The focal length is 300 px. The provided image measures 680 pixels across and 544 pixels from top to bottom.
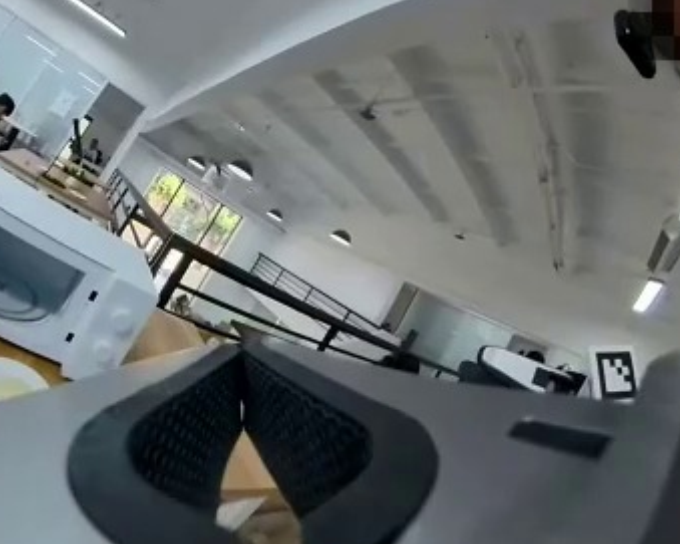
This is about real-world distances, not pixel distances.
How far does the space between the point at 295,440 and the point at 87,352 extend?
574mm

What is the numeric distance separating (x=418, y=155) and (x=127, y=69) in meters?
5.102

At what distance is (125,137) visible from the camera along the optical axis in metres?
4.024

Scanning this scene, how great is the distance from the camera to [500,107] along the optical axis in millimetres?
2929

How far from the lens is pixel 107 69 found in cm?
323.5

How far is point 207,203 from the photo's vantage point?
5833 millimetres

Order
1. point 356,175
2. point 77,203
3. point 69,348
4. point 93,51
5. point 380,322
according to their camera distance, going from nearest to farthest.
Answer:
point 69,348, point 77,203, point 93,51, point 356,175, point 380,322

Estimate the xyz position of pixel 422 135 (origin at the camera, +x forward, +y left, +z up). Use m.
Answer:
(3.981, -1.196, 1.766)

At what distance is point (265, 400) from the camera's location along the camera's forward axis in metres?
0.103

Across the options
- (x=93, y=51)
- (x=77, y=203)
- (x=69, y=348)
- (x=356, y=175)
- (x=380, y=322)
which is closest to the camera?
(x=69, y=348)

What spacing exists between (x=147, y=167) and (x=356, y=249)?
4759 mm

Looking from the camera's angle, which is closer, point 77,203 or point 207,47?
point 77,203

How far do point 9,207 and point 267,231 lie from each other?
21.815 ft

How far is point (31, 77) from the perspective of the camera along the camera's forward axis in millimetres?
2434

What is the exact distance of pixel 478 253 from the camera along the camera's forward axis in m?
6.426

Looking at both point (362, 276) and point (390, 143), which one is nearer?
point (390, 143)

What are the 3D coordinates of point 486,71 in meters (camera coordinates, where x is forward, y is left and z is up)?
(2.566, -1.541, 1.777)

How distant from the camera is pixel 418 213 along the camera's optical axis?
6282mm

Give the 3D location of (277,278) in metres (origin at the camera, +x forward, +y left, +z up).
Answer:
(6.797, 1.354, -0.160)

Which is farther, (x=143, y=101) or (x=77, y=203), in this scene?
(x=143, y=101)

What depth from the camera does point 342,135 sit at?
4741 millimetres

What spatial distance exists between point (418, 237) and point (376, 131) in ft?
9.469

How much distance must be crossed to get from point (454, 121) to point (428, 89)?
1.774 feet
